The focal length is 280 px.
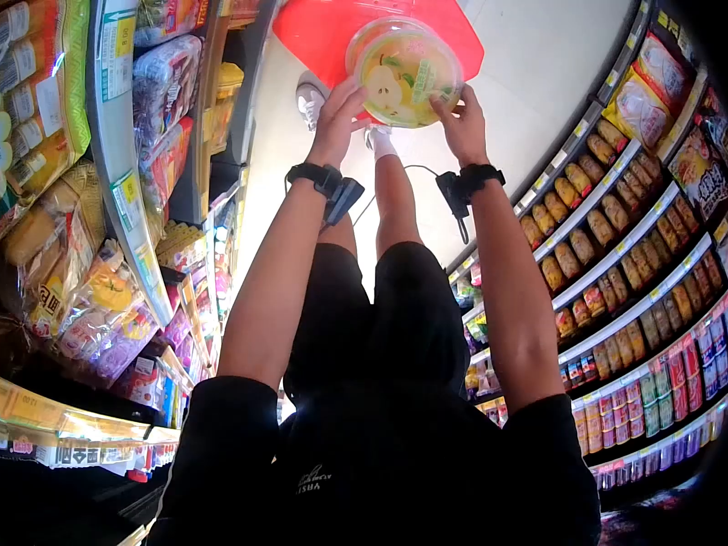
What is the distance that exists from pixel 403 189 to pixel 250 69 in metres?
0.581

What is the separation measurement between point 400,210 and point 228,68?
631 millimetres

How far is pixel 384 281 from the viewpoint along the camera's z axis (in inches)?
24.37

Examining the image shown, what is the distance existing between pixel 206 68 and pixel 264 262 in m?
0.416

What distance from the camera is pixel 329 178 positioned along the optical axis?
317 millimetres

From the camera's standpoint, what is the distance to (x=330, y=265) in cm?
67.0

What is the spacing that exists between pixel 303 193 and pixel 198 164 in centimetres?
42.9

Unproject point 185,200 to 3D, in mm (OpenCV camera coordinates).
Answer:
(-463, -191, 609)

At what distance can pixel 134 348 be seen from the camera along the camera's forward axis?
1.293 feet

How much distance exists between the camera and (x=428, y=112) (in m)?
0.383

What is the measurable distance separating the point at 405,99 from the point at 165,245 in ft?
2.431

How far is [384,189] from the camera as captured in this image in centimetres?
79.4

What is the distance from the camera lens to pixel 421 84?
1.136 ft

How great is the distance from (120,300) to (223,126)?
26.07 inches

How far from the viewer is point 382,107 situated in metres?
0.379

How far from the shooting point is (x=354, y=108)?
0.309 metres

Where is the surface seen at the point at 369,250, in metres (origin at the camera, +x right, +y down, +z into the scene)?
(0.015, -0.059, 0.741)

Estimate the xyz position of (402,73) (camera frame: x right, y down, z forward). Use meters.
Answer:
(0.068, -0.291, 0.336)
